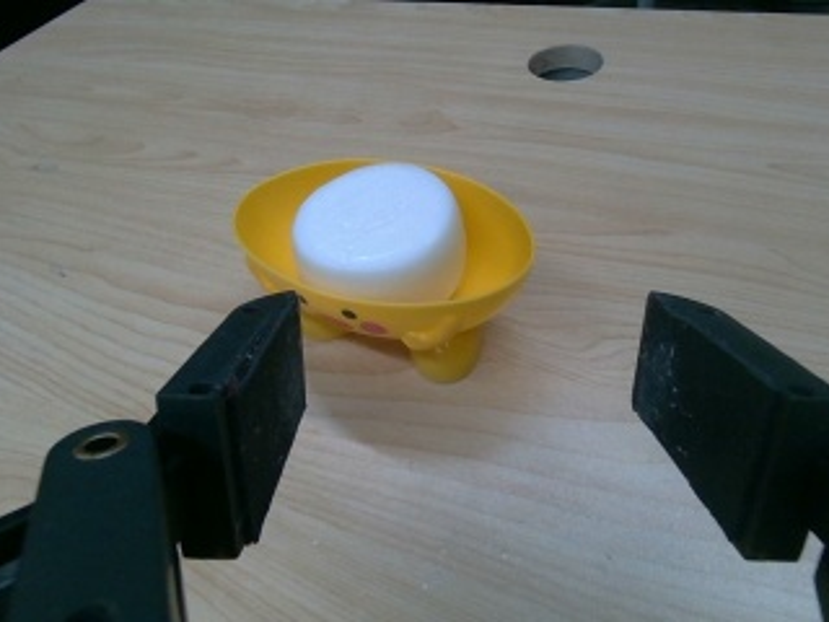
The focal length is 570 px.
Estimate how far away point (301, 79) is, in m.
0.420
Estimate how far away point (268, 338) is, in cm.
8.5
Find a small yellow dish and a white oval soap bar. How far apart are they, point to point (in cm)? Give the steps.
Small yellow dish: at (439, 327), depth: about 19.4 cm
White oval soap bar: at (376, 231), depth: about 20.3 cm
Offset in the image plane: about 4.1 cm
Depth offset = 20.3 - 19.4 = 0.9 cm
Total distance = sqrt(offset in the image plane^2 + depth offset^2) = sqrt(4.1^2 + 0.9^2) = 4.2 cm
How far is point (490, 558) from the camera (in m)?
0.185
